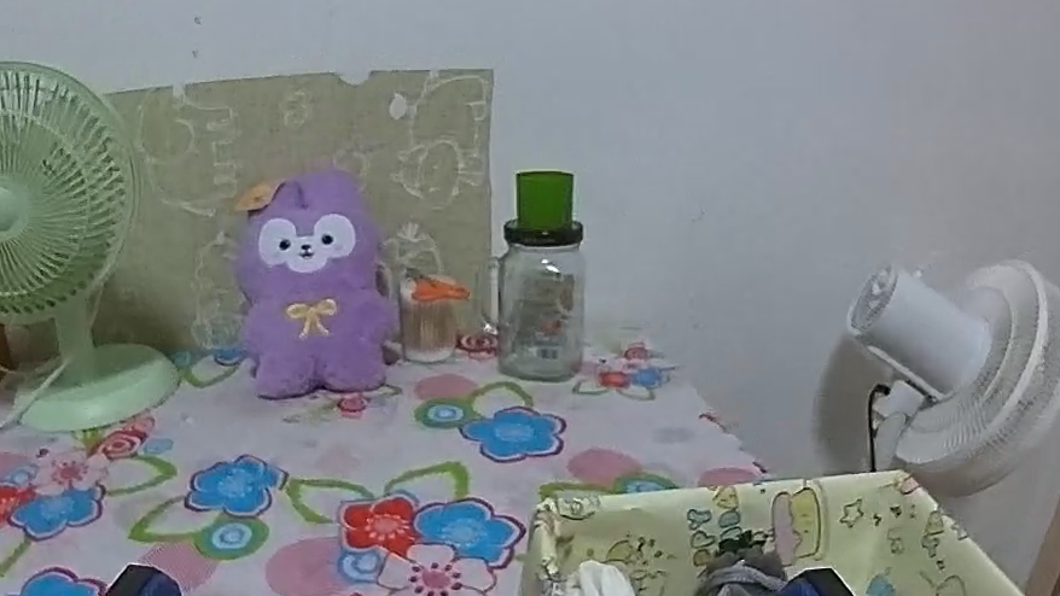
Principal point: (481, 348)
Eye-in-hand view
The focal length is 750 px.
[request] With the camera at the origin and axes x right, y down, z forward, what are the coordinates of the purple plush toy in millimetres?
[reply] (-140, -40, 645)
[request] Express the location of the white floor fan relative to the camera as a 3D vector in millimetres, with the axes being x right, y down, z forward.
[reply] (556, -3, 684)
